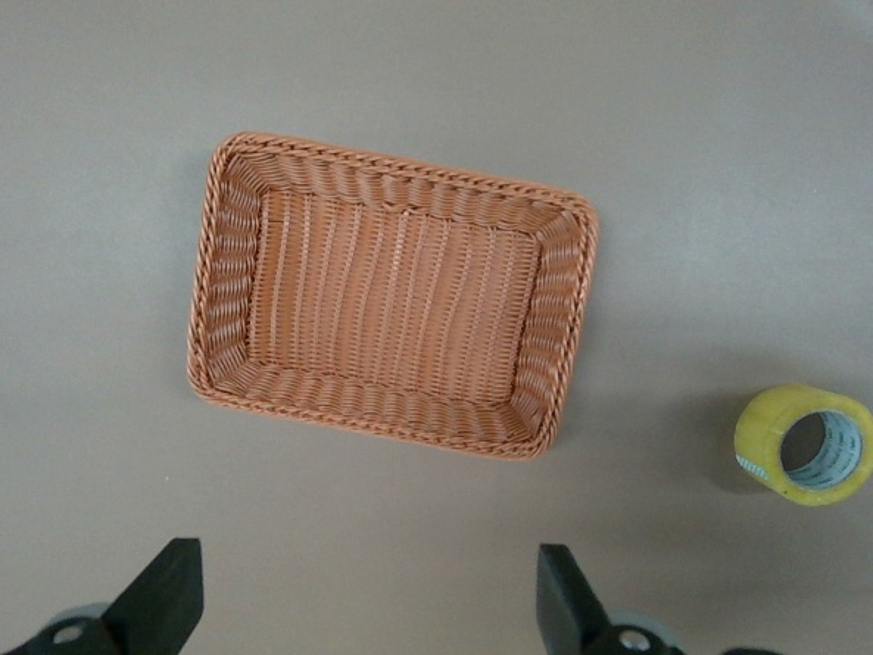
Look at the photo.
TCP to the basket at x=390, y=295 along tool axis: 0.414 m
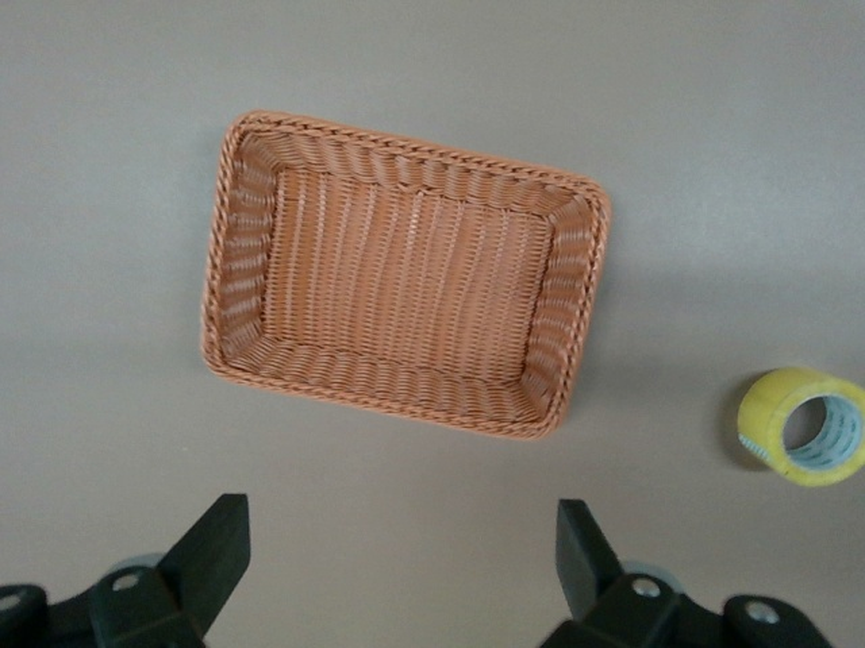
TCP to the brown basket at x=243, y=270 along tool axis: 0.349 m
